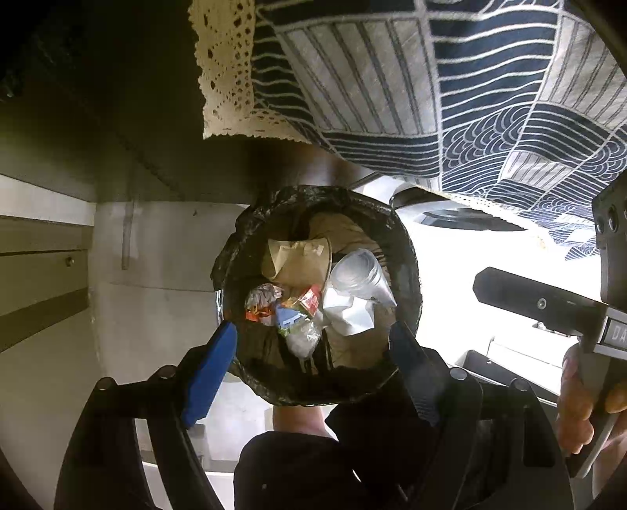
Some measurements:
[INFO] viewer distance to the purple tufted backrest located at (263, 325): No purple tufted backrest in view
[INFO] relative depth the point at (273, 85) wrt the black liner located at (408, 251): -6.4 inches
